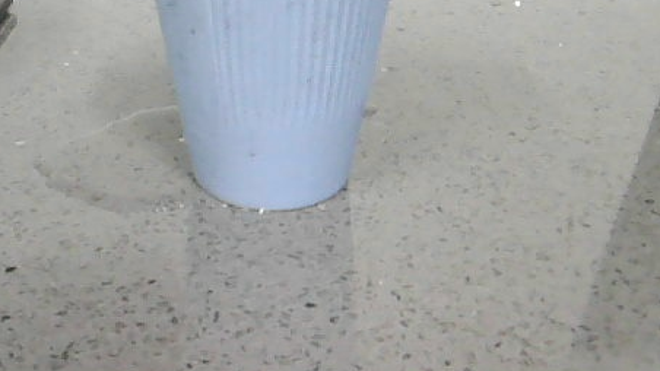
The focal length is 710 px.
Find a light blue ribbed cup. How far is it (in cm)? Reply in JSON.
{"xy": [272, 24], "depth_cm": 19.2}
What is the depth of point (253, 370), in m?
0.18
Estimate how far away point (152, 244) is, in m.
0.22
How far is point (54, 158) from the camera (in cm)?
26.7
